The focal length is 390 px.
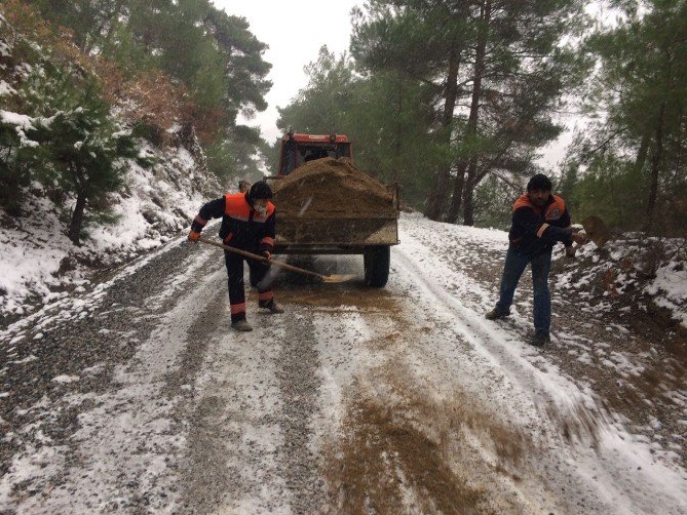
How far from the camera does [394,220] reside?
4.93 metres

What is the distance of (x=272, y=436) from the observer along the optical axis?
2.51 meters

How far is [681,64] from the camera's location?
185 inches

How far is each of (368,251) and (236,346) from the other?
2260 mm

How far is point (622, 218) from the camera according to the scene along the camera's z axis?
18.4 ft

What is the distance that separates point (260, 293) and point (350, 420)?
2.17 metres

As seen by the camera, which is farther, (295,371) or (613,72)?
(613,72)

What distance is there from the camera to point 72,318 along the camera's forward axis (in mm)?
4093

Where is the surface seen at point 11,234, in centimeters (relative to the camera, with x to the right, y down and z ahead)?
(-430, -30, 506)

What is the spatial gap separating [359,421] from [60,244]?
17.2ft

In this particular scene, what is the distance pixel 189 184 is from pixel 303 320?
432 inches

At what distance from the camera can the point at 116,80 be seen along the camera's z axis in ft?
39.5

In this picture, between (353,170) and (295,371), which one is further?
(353,170)

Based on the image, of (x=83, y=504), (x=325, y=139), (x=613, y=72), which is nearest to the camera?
(x=83, y=504)

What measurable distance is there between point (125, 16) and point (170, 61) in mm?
5099

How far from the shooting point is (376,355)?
3559 millimetres

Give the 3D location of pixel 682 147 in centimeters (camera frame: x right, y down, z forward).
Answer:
(414, -135, 478)

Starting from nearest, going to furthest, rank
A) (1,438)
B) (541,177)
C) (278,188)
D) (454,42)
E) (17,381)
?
(1,438), (17,381), (541,177), (278,188), (454,42)

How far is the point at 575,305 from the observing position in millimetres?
5040

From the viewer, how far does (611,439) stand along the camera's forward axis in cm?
260

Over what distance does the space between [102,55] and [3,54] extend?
6.00 metres

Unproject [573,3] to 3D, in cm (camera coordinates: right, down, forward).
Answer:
(626, -692, 1065)

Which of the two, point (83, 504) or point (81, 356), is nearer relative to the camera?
point (83, 504)
